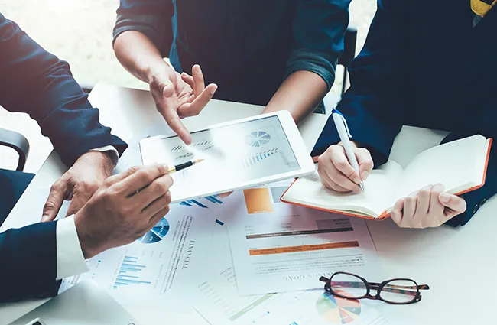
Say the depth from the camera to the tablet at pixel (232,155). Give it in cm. around 101.3 centimeters
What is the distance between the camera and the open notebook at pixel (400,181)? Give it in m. around 1.024 meters
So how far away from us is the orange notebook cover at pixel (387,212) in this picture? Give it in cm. around 94.5 centimeters
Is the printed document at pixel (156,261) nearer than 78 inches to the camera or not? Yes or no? yes
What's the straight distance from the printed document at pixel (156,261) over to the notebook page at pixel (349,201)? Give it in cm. around 25.9 centimeters
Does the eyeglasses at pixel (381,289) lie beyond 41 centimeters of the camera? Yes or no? yes
